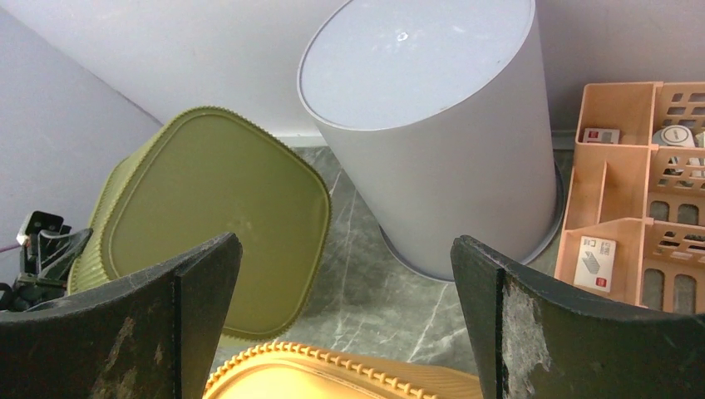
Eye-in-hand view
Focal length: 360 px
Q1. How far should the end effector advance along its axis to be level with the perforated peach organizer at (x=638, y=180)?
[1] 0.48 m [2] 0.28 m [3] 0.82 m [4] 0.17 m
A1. 4

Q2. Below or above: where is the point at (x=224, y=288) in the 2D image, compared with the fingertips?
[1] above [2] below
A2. 2

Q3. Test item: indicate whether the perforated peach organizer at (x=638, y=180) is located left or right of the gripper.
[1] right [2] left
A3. 1

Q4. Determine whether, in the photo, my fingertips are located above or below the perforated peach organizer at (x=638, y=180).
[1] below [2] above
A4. 1

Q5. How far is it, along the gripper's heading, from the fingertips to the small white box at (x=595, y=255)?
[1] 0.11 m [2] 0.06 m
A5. 1

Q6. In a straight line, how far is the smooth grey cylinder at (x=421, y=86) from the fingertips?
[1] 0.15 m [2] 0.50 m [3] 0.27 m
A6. 1

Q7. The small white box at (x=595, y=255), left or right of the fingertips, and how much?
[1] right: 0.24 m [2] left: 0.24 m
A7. 1

